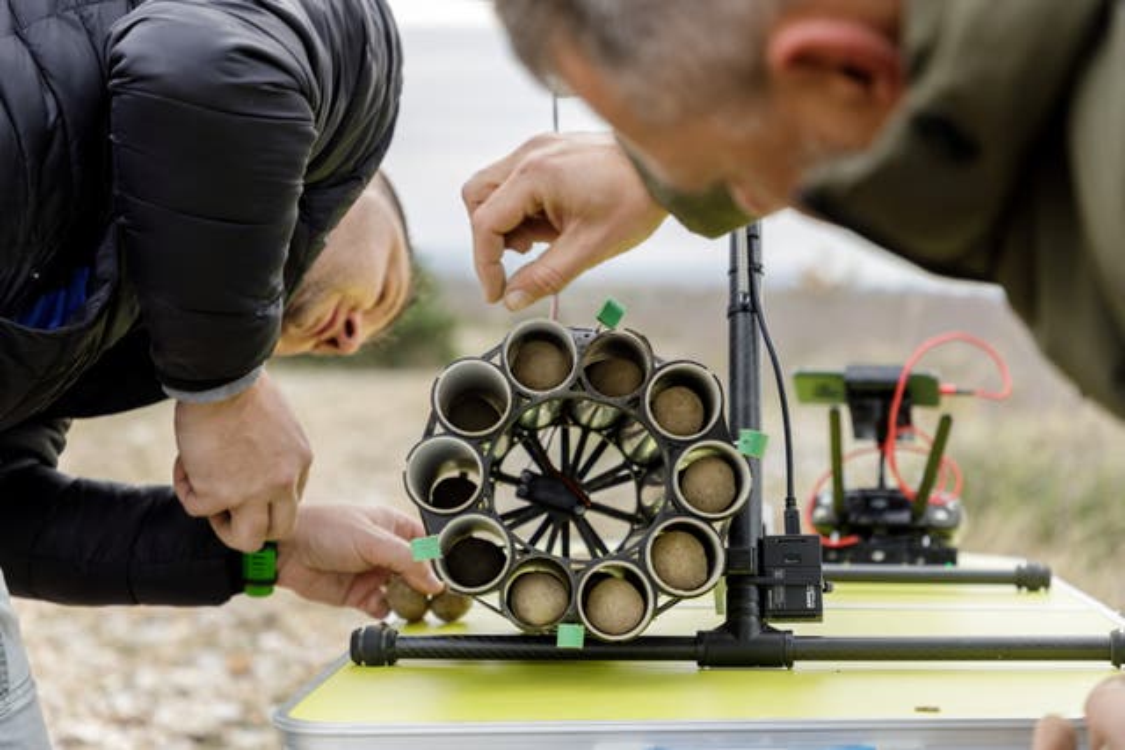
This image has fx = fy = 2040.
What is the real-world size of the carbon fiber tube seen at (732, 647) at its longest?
0.54 m
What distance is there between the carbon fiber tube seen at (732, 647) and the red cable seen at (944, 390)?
0.55 m
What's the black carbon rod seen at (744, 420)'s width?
0.02 m
